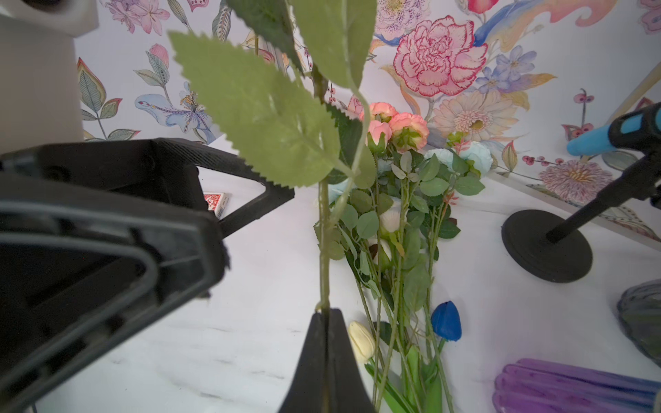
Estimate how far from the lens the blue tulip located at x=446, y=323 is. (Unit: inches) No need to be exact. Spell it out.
Eleven inches.
